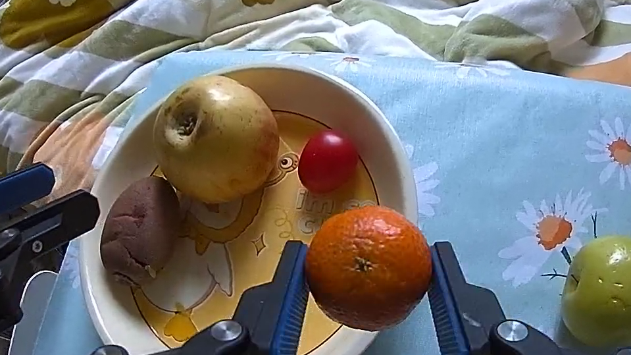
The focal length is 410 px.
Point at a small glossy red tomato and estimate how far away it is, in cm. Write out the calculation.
Pixel: (328, 159)
Edges: (313, 193), (342, 136)
Size in the image = sqrt((342 - 313)**2 + (193 - 136)**2) = 64 px
Physical size ~ 3.5 cm
Depth = focal length * physical size / size in the image = 410 * 3.5 / 64 = 22.4 cm
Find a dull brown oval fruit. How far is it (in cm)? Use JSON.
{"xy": [141, 230], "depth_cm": 19.2}
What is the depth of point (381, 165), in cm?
21.2
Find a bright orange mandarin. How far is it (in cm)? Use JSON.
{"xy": [366, 267], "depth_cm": 10.0}
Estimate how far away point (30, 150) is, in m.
0.547
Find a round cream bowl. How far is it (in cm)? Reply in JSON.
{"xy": [403, 164], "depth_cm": 19.7}
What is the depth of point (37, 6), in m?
0.574
